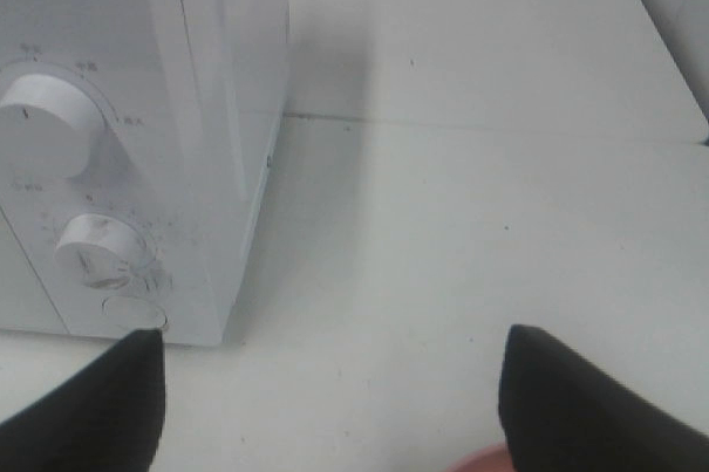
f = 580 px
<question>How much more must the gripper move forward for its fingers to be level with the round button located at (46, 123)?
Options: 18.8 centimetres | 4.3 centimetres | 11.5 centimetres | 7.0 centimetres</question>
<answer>11.5 centimetres</answer>
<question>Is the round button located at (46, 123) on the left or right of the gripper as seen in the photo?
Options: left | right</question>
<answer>left</answer>
